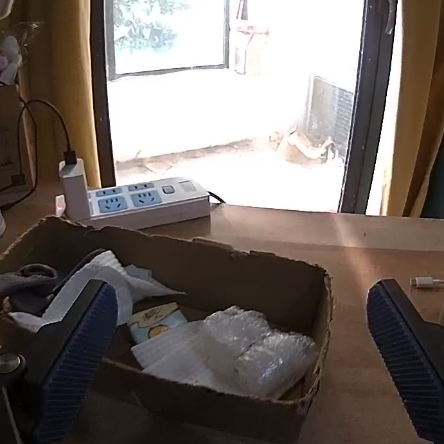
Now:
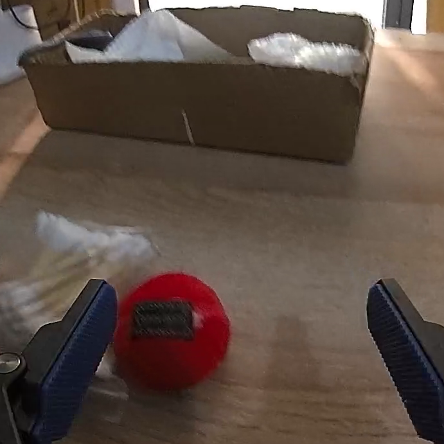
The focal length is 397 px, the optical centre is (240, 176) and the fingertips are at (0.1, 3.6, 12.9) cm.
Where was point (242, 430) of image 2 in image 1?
out of view
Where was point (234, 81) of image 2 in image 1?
[181, 393]
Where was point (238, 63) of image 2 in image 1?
[184, 381]
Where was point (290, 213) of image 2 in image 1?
out of view
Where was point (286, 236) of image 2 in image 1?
out of view
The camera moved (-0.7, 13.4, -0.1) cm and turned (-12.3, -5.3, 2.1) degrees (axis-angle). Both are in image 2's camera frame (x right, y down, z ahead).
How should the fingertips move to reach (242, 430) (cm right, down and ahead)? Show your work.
Match in image 1: out of view, so can't triangulate
Depth by eye ≈ 12.8 cm
Right of the camera ≈ 0.1 cm
Down from the camera ≈ 9.6 cm
Offset = (right, down, depth) - fingertips = (0.1, 9.6, 12.8) - (0.1, 3.6, 12.9) = (0.0, 6.0, -0.1) cm
Between the fingers? no
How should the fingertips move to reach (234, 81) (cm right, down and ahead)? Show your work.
Match in image 1: (181, 393)
Lens distortion: too large to triangulate
Depth by eye ≈ 22.8 cm
Right of the camera ≈ -0.4 cm
Down from the camera ≈ -5.6 cm
Offset = (right, down, depth) - fingertips = (-0.4, -5.6, 22.8) - (0.1, 3.6, 12.9) = (-0.5, -9.2, 9.9) cm
Between the fingers? no
